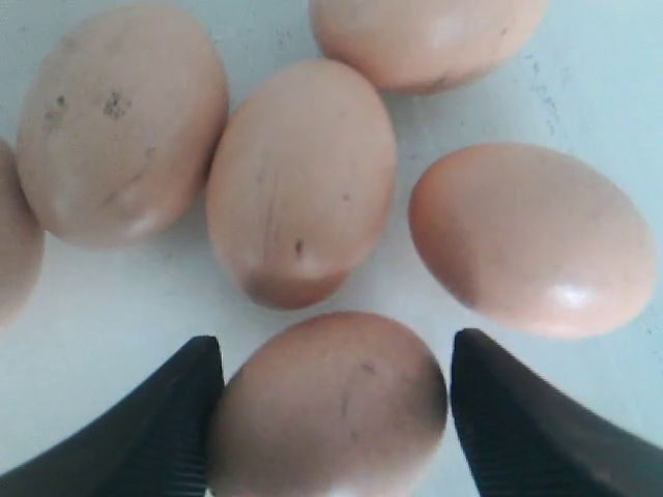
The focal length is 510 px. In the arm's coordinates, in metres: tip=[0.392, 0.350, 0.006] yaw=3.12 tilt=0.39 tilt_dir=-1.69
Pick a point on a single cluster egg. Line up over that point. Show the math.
Single cluster egg: at (332, 415)
Spot straight below the gripper: (336, 371)
Error right in the picture ≈ -0.003 m
Error up in the picture ≈ -0.001 m
Picture right, in the arm's axes = (cos(yaw), sin(yaw)) = (cos(3.12), sin(3.12)) = (-1.000, 0.022)
Picture up, in the arm's axes = (-sin(yaw), cos(yaw)) = (-0.022, -1.000)
Move = error right * picture right + error up * picture up = -0.003 * (-1.000, 0.022) + (-0.001) * (-0.022, -1.000) = (0.003, 0.001) m
New position = tip + move = (0.392, 0.350) + (0.003, 0.001) = (0.395, 0.351) m
Length of the move = sqrt(0.003^2 + 0.001^2) = 0.003 m
Already lined up (within 0.02 m)? 0.003 < 0.02, so yes
